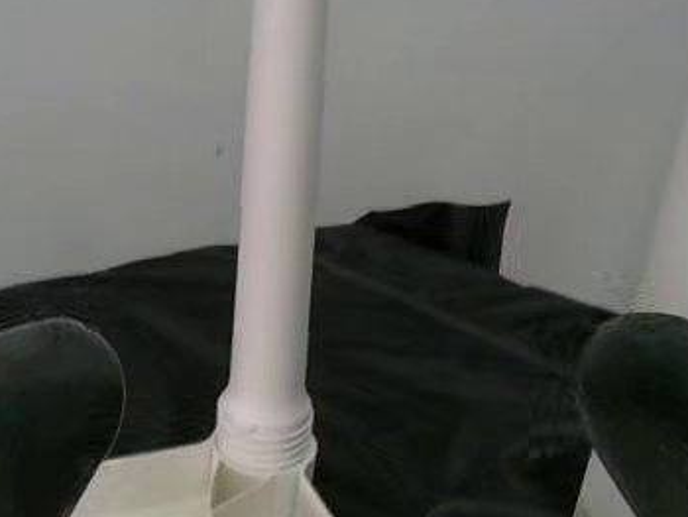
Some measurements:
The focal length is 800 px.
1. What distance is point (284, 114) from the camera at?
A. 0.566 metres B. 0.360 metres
B.
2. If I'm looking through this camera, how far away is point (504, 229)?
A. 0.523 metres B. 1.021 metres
B.
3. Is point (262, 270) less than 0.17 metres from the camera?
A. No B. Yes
A.
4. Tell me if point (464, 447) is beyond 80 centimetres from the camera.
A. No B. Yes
A.
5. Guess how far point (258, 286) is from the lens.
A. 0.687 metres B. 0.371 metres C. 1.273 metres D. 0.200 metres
B.
